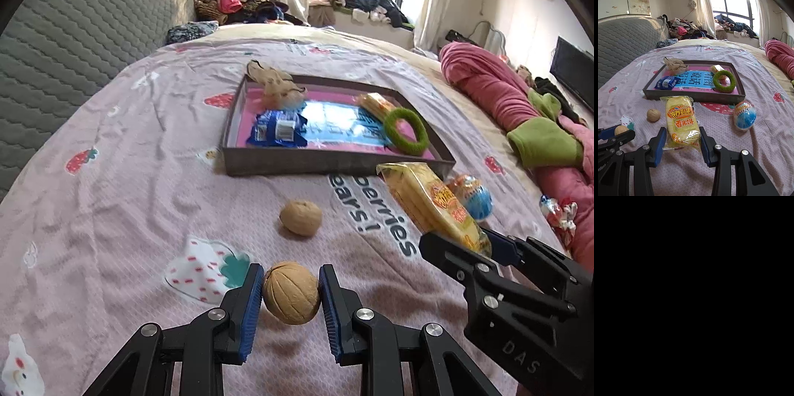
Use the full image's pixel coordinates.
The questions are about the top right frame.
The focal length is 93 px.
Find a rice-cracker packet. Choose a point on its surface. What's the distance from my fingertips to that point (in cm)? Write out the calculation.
Where the fingertips would meet: at (683, 130), depth ≈ 12.9 cm
Rice-cracker packet: at (682, 120), depth ≈ 11.3 cm
Ahead = object depth - fingertip depth = 11.3 - 12.9 = -1.6 cm
Right of the fingertips ≈ -0.2 cm
Down from the fingertips ≈ -1.7 cm
Straight-line distance = √(ahead² + right² + down²) = √((-1.6)² + (-0.2)² + (-1.7)²) = 2.3 cm
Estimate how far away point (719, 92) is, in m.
0.254
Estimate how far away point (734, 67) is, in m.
0.300
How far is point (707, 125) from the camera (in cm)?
18.3
